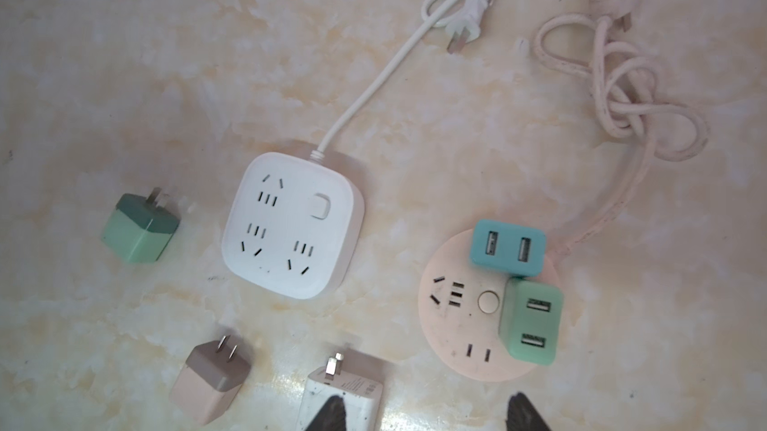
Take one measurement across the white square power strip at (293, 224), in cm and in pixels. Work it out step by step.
Physical span ≈ 9.7 cm
Edge pixels: (270, 289), (316, 163)
Apparent span = √((316 - 270)² + (289 - 163)²) = 134 px
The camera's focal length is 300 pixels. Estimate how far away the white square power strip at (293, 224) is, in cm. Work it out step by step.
Distance from the camera = focal length · physical span / apparent span = 300 · 9.7 / 134 = 21.7 cm
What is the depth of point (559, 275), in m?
0.23
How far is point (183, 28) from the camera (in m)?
0.30
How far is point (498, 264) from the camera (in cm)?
16.9
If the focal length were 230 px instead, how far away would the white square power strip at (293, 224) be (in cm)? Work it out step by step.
Distance from the camera = focal length · physical span / apparent span = 230 · 9.7 / 134 = 16.6 cm
